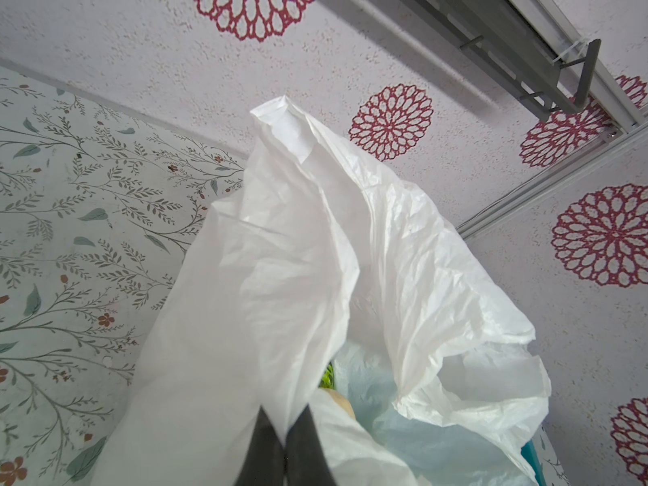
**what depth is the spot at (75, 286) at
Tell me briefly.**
I'd say 26.6 cm.

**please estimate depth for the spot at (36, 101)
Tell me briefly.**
The camera is 33.6 cm from the spot at (36, 101).

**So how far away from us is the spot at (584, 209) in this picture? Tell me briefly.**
That's 72.1 cm.

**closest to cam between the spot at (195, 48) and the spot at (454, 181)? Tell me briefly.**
It looks like the spot at (195, 48) is nearer.

